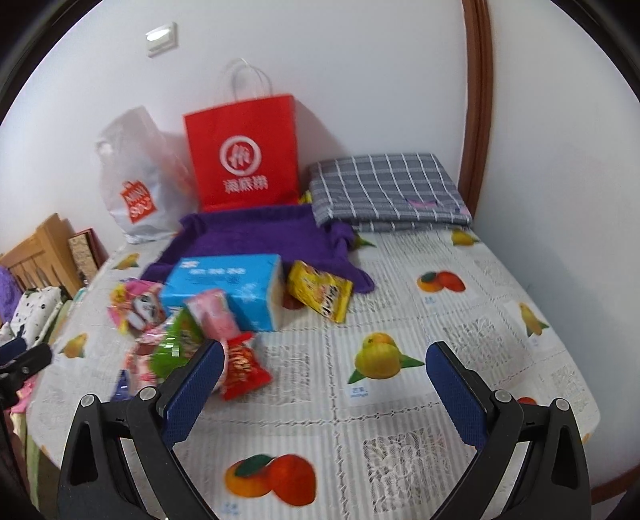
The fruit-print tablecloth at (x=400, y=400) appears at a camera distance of 8.4 in.
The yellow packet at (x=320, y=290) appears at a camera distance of 11.8 in.
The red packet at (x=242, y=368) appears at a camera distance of 9.0 in.
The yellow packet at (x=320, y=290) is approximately 2.0 in in width.
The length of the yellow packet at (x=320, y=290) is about 3.4 in.
